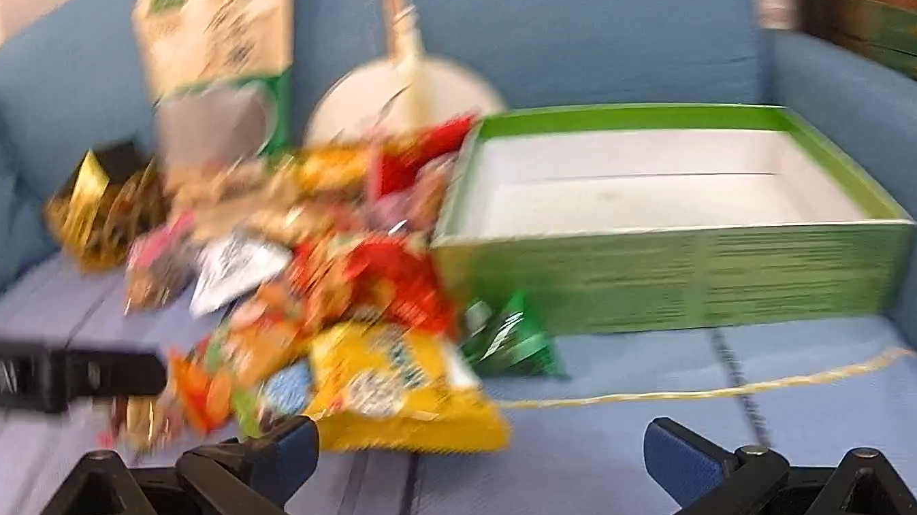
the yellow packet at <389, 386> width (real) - 0.075 m.
